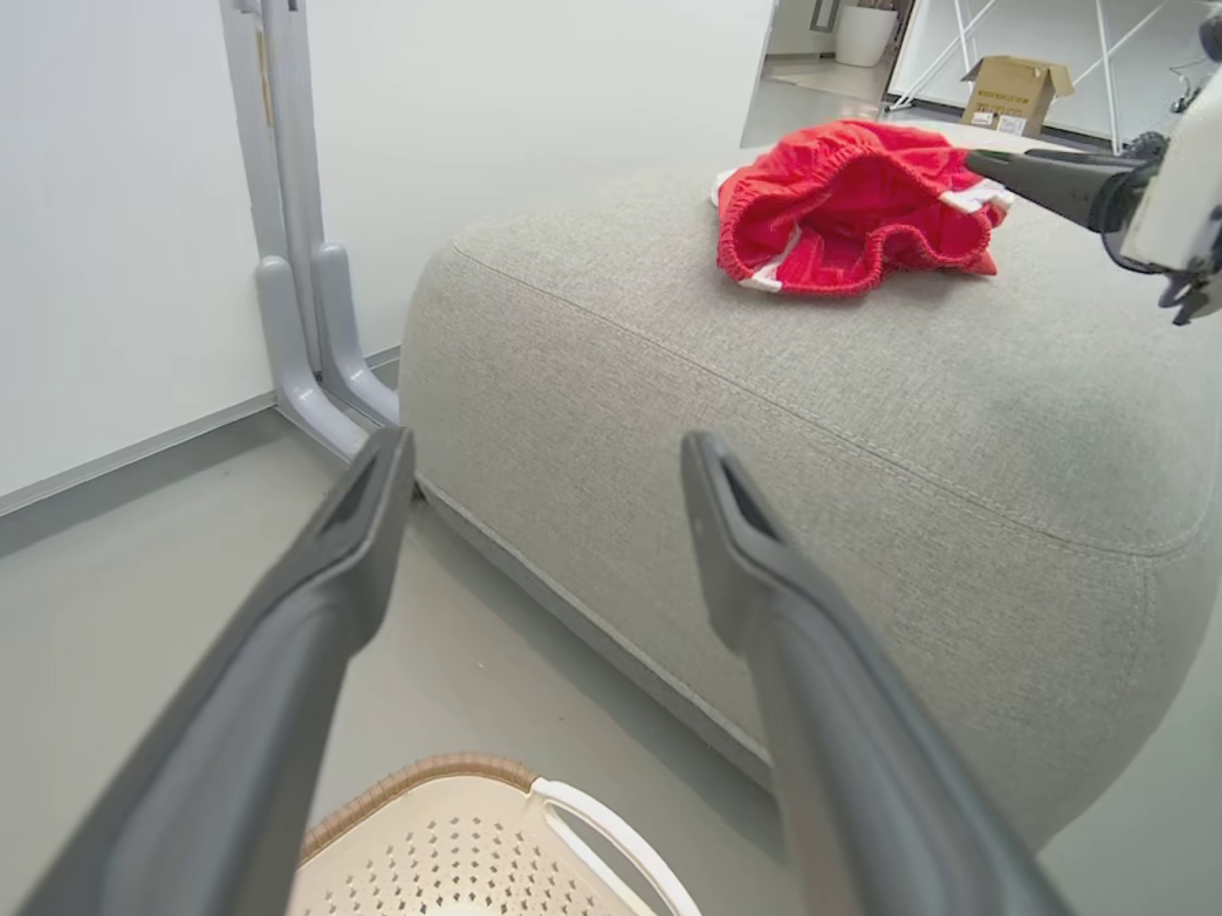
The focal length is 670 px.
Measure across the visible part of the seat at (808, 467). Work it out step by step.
Physical size ≈ 52.5 cm
Opposite edges: (402, 358), (1220, 578)
Size in pixels = sqrt((1220 - 402)^2 + (578 - 358)^2) = 847 px
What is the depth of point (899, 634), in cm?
33.2
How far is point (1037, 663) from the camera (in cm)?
30.4
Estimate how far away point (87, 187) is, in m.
0.55
